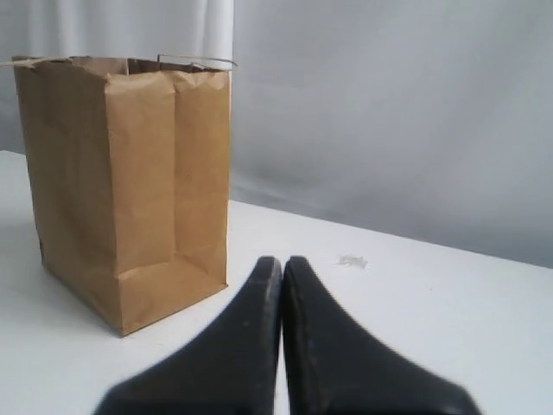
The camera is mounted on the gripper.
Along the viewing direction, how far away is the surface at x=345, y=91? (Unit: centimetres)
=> 81.5cm or so.
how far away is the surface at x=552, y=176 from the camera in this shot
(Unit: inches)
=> Approximately 27.8in.
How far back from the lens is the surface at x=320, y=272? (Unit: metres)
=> 0.599m, roughly.
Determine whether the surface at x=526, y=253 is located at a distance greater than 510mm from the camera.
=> Yes
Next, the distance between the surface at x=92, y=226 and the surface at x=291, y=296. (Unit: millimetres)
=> Around 391mm, point to point.
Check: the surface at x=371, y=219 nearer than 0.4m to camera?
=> No
